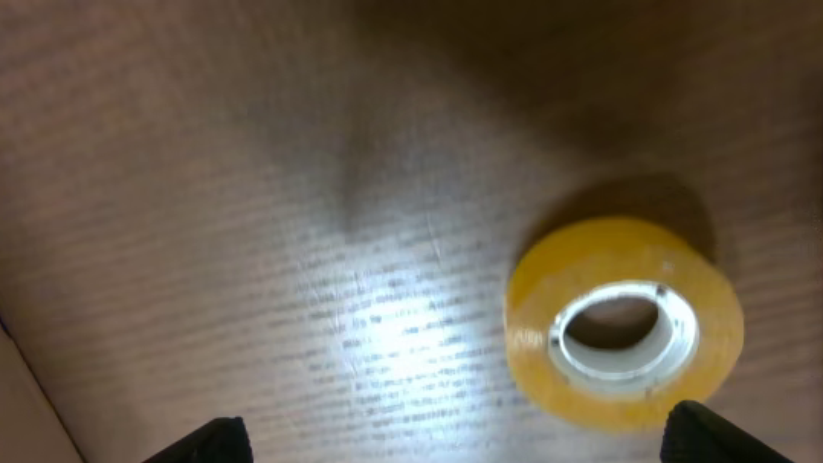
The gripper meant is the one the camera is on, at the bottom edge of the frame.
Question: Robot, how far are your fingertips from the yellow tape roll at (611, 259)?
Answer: The yellow tape roll at (611, 259) sits 2.3 in from the gripper's fingertips.

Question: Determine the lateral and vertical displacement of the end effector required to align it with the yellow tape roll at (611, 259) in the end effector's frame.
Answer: To center the yellow tape roll at (611, 259) on the tool axis, the gripper moves 1.6 in right and 1.1 in up.

